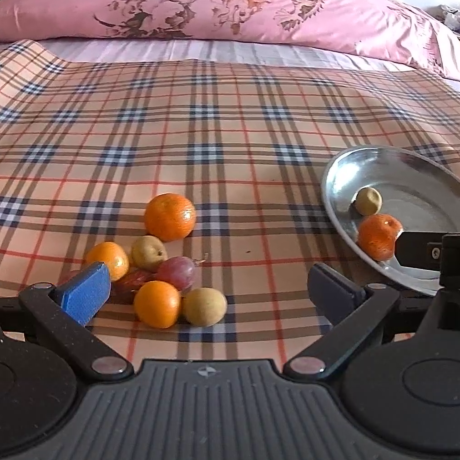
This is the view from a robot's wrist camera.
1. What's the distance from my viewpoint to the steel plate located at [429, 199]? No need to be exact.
Its depth is about 34 centimetres.
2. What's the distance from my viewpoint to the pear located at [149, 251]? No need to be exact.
Its depth is about 25 centimetres.
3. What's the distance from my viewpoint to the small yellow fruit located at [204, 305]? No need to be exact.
Its depth is about 21 centimetres.
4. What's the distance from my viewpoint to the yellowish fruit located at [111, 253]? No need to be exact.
Its depth is about 24 centimetres.
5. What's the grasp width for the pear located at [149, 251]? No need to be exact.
Best guess: 3 centimetres.
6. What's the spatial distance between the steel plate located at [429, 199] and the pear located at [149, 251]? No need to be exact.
They're about 31 centimetres apart.
